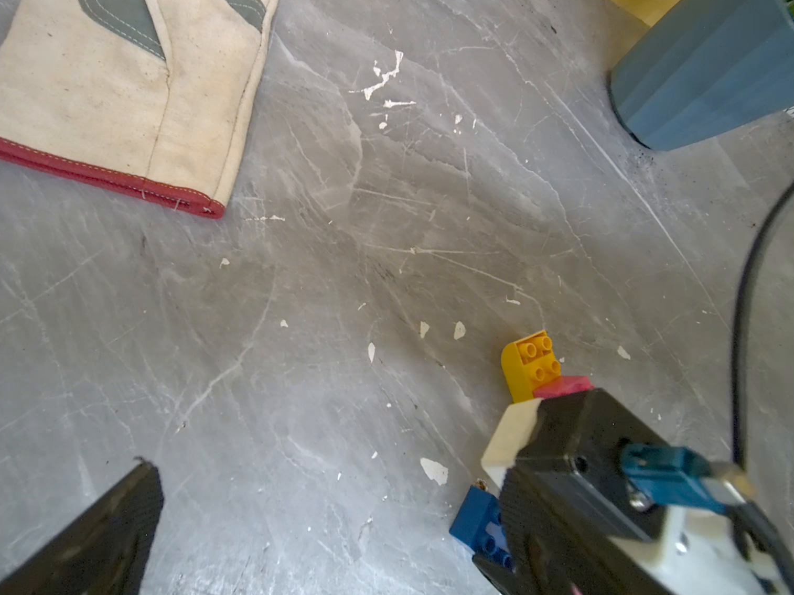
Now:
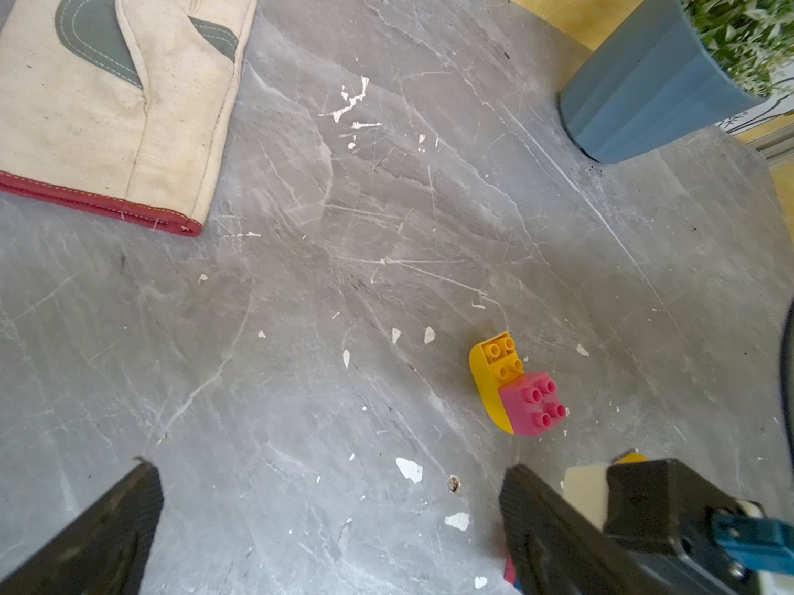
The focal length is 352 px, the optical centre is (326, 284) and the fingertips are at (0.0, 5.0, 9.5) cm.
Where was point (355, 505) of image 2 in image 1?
[376, 505]
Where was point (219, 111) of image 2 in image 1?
[244, 86]
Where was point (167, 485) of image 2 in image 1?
[182, 477]
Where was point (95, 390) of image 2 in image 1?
[114, 375]
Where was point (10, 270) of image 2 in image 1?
[30, 248]
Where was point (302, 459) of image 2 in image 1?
[323, 455]
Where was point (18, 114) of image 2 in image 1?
[38, 85]
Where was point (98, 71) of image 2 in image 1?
[120, 40]
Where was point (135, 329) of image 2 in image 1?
[155, 313]
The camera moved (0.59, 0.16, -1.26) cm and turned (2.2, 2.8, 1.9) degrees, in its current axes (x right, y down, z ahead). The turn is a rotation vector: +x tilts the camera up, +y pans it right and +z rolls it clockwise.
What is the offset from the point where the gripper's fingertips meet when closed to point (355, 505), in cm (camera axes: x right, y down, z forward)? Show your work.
Same point in image 1: (376, 505)
Lens distortion: small
Corrected for the turn = (376, 505) rotated by (-2.2, -2.8, -1.9) degrees = (367, 521)
Shift in y = 521 - 505 = 16 px
Pixels from centre = 521 - 284 = 237 px
Depth = (focal length * move down - pixels from centre * move ahead) / shift = (352 * 0.16 - 237 * (-1.26)) / 16 = (56.32 - (-298.62)) / 16 = 354.94 / 16 = 22.2 cm
Right of the camera: about 1.8 cm
Down from the camera: about 13.0 cm
From the fingertips = (right, down, depth) - fingertips = (1.8, 13.0, 22.2) - (0.0, 5.0, 9.5) = (1.8, 8.0, 12.7) cm
Between the fingers? no
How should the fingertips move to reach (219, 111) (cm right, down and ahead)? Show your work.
Same point in image 1: (244, 86)
Lens distortion: small
Corrected for the turn = (244, 86) rotated by (-2.2, -2.8, -1.9) degrees = (221, 104)
Shift in y = 104 - 111 = -7 px, too small to triangulate
Estimated depth: about 24.3 cm
Right of the camera: about -7.4 cm
Down from the camera: about -11.2 cm
From the fingertips = (right, down, depth) - fingertips = (-7.4, -11.2, 24.3) - (0.0, 5.0, 9.5) = (-7.4, -16.2, 14.8) cm
Between the fingers? no
